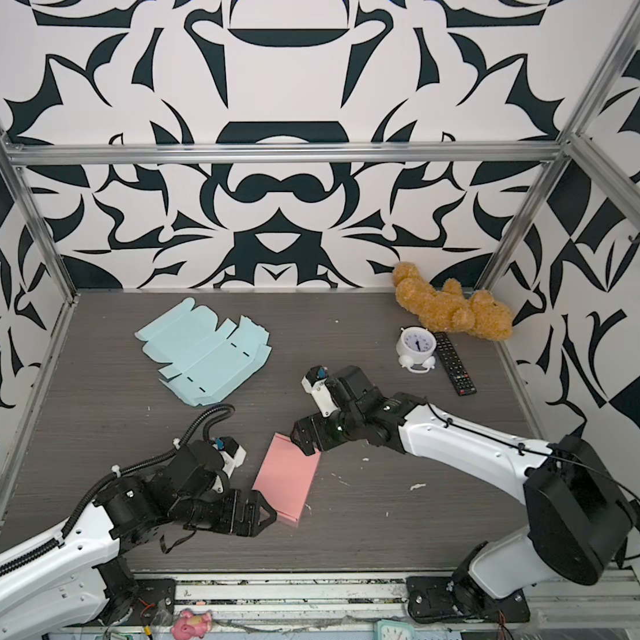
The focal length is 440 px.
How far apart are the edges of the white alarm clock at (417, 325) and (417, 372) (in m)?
0.124
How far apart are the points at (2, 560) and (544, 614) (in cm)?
83.9
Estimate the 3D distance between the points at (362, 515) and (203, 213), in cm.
78.5
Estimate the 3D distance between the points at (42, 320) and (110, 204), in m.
0.359
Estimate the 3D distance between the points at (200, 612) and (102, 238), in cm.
88.8
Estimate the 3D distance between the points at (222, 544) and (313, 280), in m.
0.743
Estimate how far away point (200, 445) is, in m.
0.621
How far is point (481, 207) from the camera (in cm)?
109.4
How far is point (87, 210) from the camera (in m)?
1.077
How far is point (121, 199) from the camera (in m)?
1.063
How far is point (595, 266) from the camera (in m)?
0.881
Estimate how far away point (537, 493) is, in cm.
44.6
